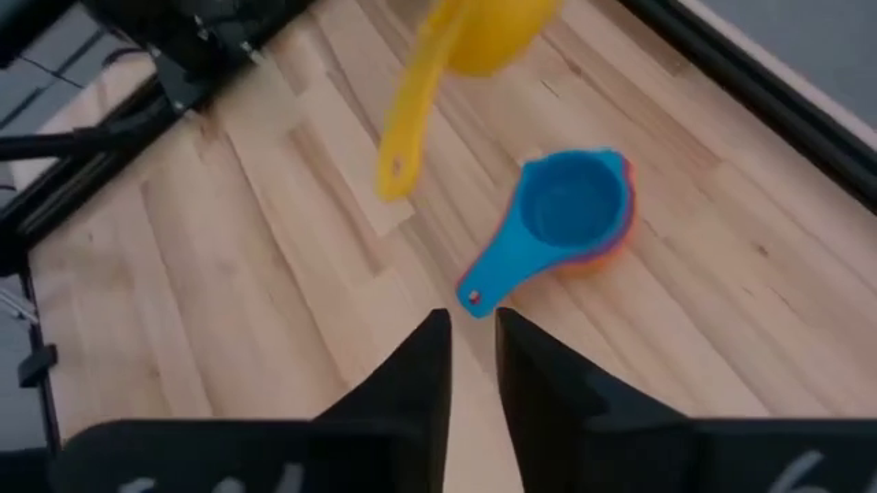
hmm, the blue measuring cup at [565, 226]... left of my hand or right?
Going by the photo, right.
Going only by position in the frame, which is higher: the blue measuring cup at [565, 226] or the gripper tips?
The blue measuring cup at [565, 226] is higher in the frame.
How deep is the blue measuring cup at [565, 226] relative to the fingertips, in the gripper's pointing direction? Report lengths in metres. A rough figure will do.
0.21 m or so.
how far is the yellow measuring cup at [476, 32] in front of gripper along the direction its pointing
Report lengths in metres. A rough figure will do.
0.09 m more.
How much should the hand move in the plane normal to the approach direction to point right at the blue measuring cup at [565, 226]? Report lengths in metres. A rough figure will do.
You'd move 0.08 m right and 0.04 m down.
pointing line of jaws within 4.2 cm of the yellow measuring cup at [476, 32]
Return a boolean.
false
